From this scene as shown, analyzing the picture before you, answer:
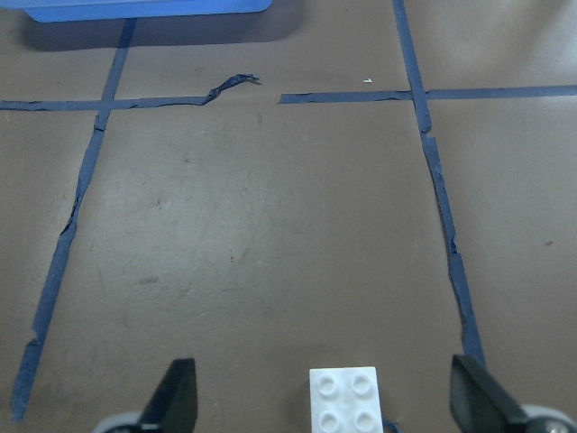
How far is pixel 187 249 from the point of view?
25.9 centimetres

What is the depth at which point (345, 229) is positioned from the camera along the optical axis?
26.2 cm

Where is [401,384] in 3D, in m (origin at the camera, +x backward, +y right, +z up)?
(-0.215, 0.057, -0.086)

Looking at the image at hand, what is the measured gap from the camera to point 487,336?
0.225 metres

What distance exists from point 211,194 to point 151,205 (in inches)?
1.58

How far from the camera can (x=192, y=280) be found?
249 mm

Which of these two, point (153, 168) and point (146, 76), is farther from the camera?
point (146, 76)

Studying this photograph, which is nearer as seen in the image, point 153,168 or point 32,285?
point 32,285

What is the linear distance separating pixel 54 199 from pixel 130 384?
13.9 cm

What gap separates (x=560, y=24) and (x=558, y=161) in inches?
5.91

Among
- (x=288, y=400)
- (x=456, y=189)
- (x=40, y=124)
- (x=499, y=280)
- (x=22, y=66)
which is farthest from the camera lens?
(x=22, y=66)

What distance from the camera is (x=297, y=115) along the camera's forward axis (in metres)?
0.312

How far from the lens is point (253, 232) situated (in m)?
0.263

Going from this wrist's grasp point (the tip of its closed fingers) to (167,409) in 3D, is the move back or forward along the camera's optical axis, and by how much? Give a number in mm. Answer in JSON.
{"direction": "back", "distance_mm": 47}

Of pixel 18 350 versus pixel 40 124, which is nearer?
pixel 18 350

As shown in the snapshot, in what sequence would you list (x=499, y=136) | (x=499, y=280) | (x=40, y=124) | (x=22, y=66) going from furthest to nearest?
1. (x=22, y=66)
2. (x=40, y=124)
3. (x=499, y=136)
4. (x=499, y=280)

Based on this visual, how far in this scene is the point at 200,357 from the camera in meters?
0.226

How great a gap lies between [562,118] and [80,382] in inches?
13.90

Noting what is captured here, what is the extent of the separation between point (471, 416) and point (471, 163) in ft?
0.635

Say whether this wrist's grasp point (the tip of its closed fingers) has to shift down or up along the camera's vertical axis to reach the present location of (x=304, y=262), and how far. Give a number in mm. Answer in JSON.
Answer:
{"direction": "up", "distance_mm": 30}

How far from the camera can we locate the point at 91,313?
241 mm

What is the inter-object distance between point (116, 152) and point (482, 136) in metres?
0.260

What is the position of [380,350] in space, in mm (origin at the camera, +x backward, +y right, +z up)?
(-224, 48, -72)

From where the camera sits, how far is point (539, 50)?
336mm

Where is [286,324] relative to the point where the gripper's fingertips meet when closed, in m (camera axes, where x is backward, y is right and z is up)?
(-0.073, -0.014, -0.002)

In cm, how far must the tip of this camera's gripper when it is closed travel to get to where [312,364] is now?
6.5

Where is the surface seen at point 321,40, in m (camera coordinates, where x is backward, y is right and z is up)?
(-0.353, 0.026, 0.148)
